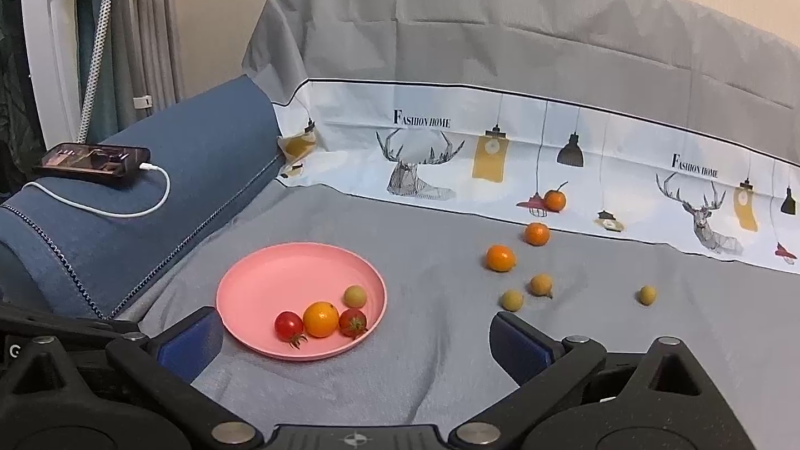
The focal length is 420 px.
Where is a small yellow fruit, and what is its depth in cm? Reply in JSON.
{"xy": [510, 300], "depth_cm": 48.2}
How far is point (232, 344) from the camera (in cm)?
42.2
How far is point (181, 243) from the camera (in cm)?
52.9
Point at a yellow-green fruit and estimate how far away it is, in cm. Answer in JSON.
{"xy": [646, 295], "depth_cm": 47.0}
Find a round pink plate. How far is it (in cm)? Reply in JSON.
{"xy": [282, 278], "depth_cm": 52.1}
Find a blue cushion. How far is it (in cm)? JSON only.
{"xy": [214, 142], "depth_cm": 61.2}
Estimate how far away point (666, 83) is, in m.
0.639
